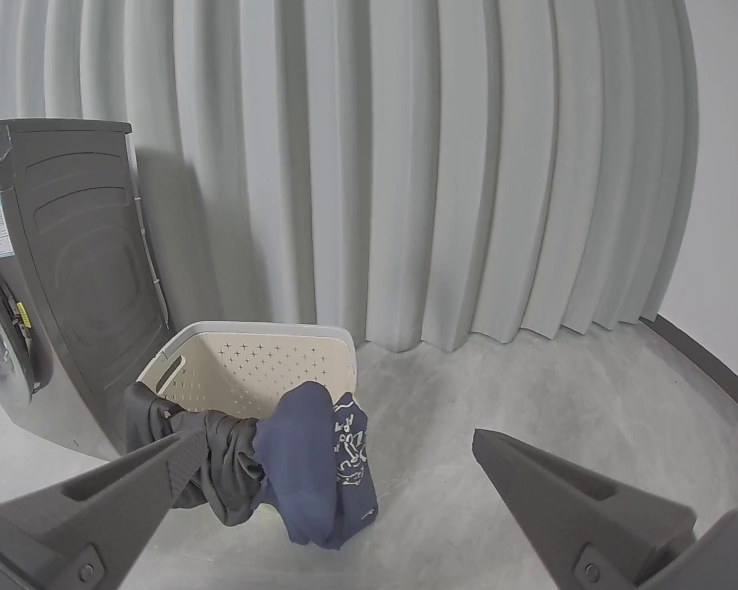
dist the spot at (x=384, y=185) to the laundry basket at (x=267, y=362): 59.8 cm
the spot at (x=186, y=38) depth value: 53.2 cm
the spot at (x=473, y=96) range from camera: 71.4 cm
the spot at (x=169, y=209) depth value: 74.8 cm
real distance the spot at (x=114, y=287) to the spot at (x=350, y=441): 64.1 cm
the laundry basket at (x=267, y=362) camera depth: 61.8 cm
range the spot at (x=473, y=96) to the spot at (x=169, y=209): 97.7 cm
